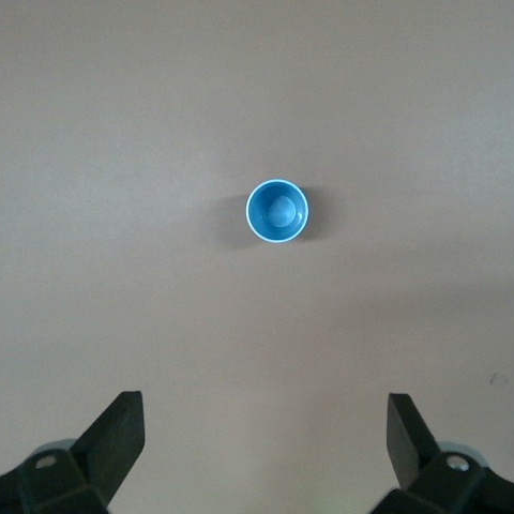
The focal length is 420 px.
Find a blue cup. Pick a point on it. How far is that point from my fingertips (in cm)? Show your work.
Where the fingertips would meet: at (265, 418), depth ~ 16.4 cm
Blue cup: at (277, 209), depth ~ 61.3 cm
Ahead = object depth - fingertip depth = 61.3 - 16.4 = 44.9 cm
Right of the fingertips ~ -1.0 cm
Down from the fingertips ~ -13.9 cm
Straight-line distance = sqrt(ahead**2 + right**2 + down**2) = sqrt(44.9**2 + (-1.0)**2 + (-13.9)**2) = 47.0 cm
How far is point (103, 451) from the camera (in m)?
0.120
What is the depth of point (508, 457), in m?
0.668
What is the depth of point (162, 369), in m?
0.649
